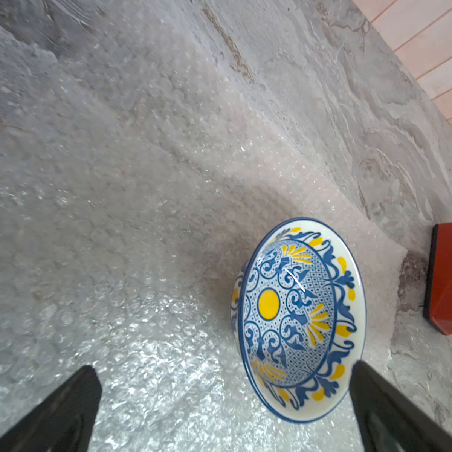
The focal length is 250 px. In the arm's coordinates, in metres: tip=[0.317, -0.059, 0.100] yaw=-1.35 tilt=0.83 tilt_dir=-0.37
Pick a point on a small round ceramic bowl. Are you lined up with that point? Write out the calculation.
Small round ceramic bowl: pixel (297, 298)
Going straight down, the gripper lands at: (157, 336)
Gap right in the picture ≈ 0.105 m
Gap up in the picture ≈ 0.020 m
Picture right, in the arm's axes = (cos(yaw), sin(yaw)) = (cos(-1.35), sin(-1.35)) = (0.219, -0.976)
Picture up, in the arm's axes = (-sin(yaw), cos(yaw)) = (0.976, 0.219)
Move = gap right × picture right + gap up × picture up = 0.105 × (0.219, -0.976) + 0.020 × (0.976, 0.219) = (0.043, -0.098) m
Goal = tip + move = (0.317, -0.059) + (0.043, -0.098) = (0.360, -0.157) m
Length of the move = √(0.043² + (-0.098)²) = 0.107 m
Lined up (within 0.02 m)? 0.107 ≥ 0.02, so no
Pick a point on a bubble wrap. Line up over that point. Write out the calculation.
Bubble wrap: pixel (93, 156)
Going straight down, the gripper lands at: (157, 336)
Gap right in the picture ≈ -0.047 m
Gap up in the picture ≈ 0.108 m
Picture right, in the arm's axes = (cos(yaw), sin(yaw)) = (cos(-1.35), sin(-1.35)) = (0.219, -0.976)
Picture up, in the arm's axes = (-sin(yaw), cos(yaw)) = (0.976, 0.219)
Move = gap right × picture right + gap up × picture up = -0.047 × (0.219, -0.976) + 0.108 × (0.976, 0.219) = (0.095, 0.070) m
Goal = tip + move = (0.317, -0.059) + (0.095, 0.070) = (0.412, 0.011) m
Length of the move = √(0.095² + 0.070²) = 0.118 m
Lined up to begin with (within 0.02 m)? 0.118 ≥ 0.02, so no
